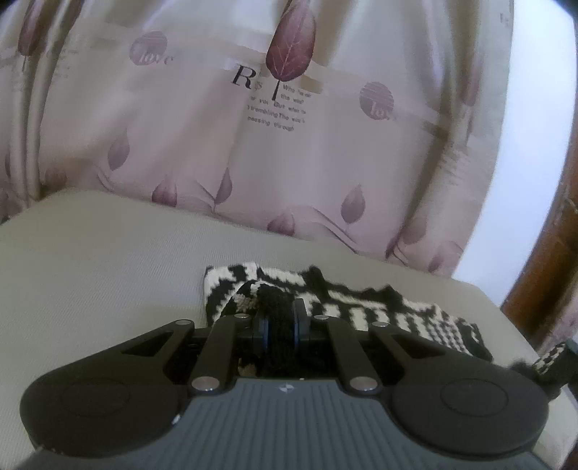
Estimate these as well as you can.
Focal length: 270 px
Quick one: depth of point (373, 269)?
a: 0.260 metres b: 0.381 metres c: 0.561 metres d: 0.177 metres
c: 0.561 metres
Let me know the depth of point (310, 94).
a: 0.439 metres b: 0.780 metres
a: 0.439 metres
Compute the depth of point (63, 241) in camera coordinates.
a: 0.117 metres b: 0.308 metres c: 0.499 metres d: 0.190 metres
b: 0.308 metres
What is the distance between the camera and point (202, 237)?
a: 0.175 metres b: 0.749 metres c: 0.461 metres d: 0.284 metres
c: 0.461 metres
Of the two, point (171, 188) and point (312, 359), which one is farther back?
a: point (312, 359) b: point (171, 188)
b: point (171, 188)
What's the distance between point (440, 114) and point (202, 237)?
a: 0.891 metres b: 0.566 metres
b: 0.566 metres
